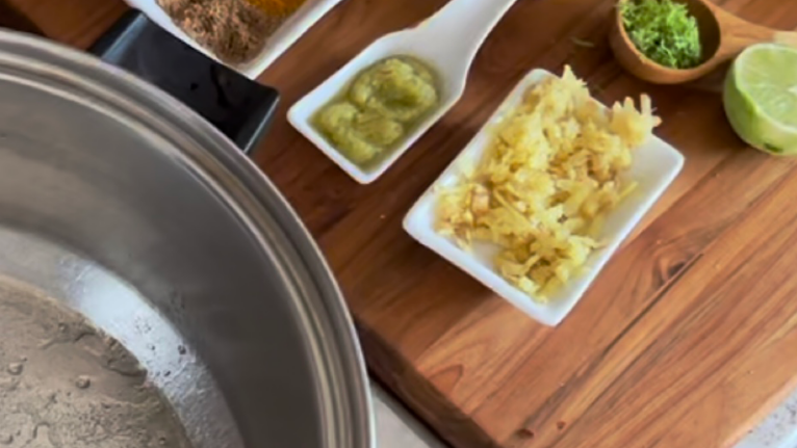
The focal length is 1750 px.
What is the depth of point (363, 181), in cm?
67.6
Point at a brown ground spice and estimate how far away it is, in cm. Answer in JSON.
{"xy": [220, 22], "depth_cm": 70.5}
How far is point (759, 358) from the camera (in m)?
0.674
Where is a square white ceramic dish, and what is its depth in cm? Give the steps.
Position in the image: (613, 233)
Edges: (415, 239), (671, 183)
Size in pixels = sqrt((671 - 415)^2 + (239 - 183)^2) = 262 px
Real size ≈ 10.1 cm
Depth = focal length * real size / size in pixels = 1750 * 10.1 / 262 = 67.5 cm
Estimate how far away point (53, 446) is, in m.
0.670
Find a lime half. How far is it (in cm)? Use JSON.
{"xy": [786, 101], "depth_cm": 70.6}
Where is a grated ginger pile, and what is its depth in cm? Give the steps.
Position in the image: (546, 183)
Edges: (494, 262), (642, 96)
Size in pixels = sqrt((642 - 494)^2 + (262 - 96)^2) = 222 px
Real size ≈ 8.7 cm
Depth = focal length * real size / size in pixels = 1750 * 8.7 / 222 = 68.6 cm
